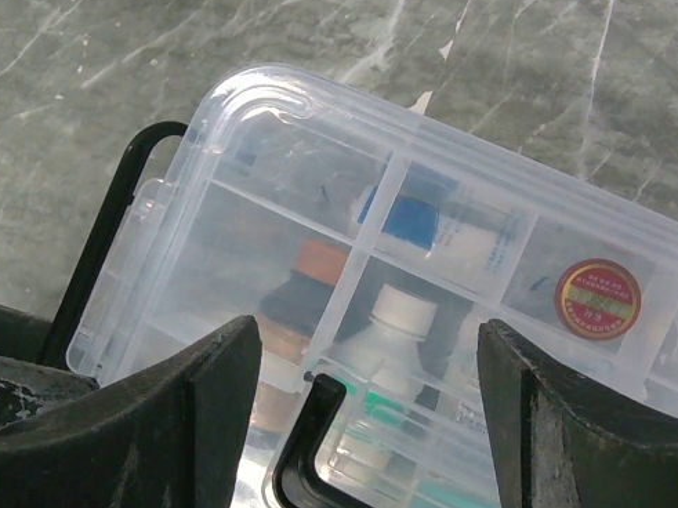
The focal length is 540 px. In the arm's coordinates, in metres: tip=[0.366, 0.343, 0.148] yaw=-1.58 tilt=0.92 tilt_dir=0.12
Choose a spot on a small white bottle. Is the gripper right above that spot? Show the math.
Small white bottle: pixel (380, 354)
Going straight down, the gripper lands at: (383, 322)
Error right in the picture ≈ -0.001 m
Error up in the picture ≈ -0.009 m
Picture right, in the arm's axes = (cos(yaw), sin(yaw)) = (cos(-1.58), sin(-1.58)) = (-0.009, -1.000)
Picture up, in the arm's axes = (-sin(yaw), cos(yaw)) = (1.000, -0.009)
Move = error right × picture right + error up × picture up = -0.001 × (-0.009, -1.000) + (-0.009) × (1.000, -0.009) = (-0.009, 0.001) m
Target = tip + move = (0.366, 0.343) + (-0.009, 0.001) = (0.357, 0.344) m
Length of the move = √((-0.009)² + 0.001²) = 0.009 m
Lined up (within 0.02 m)? 0.009 < 0.02, so yes
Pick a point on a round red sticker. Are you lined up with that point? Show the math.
Round red sticker: pixel (597, 291)
Going straight down, the gripper lands at: (383, 322)
Error right in the picture ≈ 0.061 m
Error up in the picture ≈ 0.010 m
Picture right, in the arm's axes = (cos(yaw), sin(yaw)) = (cos(-1.58), sin(-1.58)) = (-0.009, -1.000)
Picture up, in the arm's axes = (-sin(yaw), cos(yaw)) = (1.000, -0.009)
Move = error right × picture right + error up × picture up = 0.061 × (-0.009, -1.000) + 0.010 × (1.000, -0.009) = (0.009, -0.061) m
Target = tip + move = (0.366, 0.343) + (0.009, -0.061) = (0.375, 0.282) m
Length of the move = √(0.009² + (-0.061)²) = 0.062 m
Lined up (within 0.02 m)? 0.062 ≥ 0.02, so no
